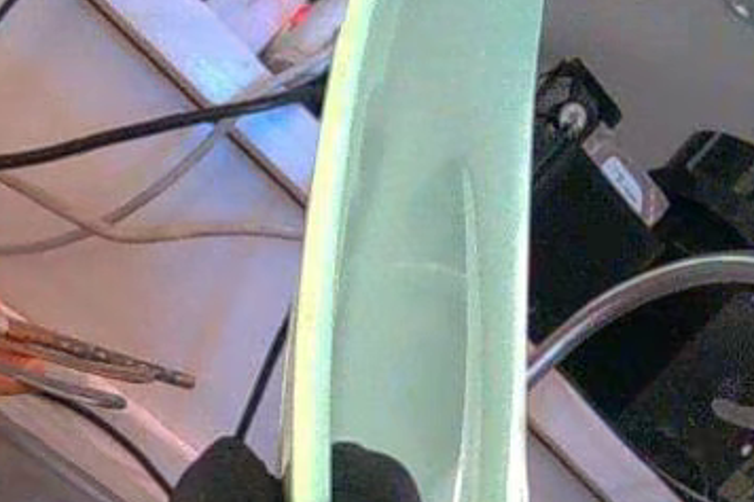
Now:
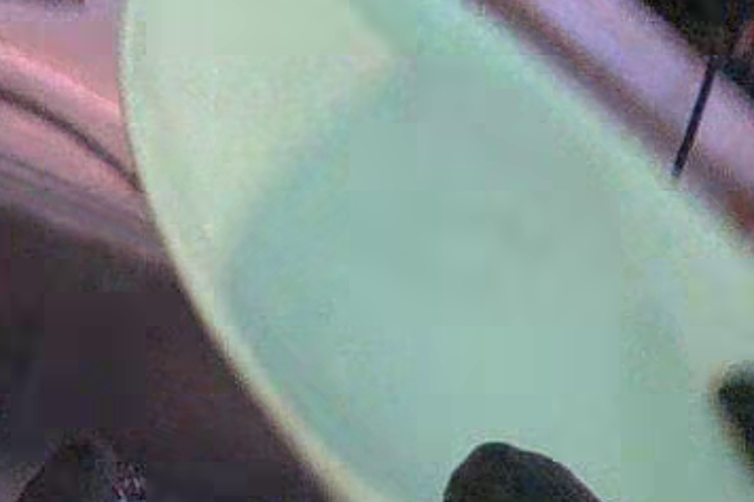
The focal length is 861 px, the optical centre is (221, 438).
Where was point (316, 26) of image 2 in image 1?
hidden
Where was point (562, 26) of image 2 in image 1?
[573, 456]
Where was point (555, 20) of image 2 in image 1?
[568, 450]
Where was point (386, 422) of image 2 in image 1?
out of view
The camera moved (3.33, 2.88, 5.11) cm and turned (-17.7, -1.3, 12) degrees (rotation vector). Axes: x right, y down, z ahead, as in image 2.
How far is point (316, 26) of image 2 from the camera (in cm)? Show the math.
Match in image 1: hidden, so can't triangulate
Depth ≈ 24.6 cm
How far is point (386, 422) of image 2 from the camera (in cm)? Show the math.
Match in image 1: out of view, so can't triangulate
Depth ≈ 19.8 cm
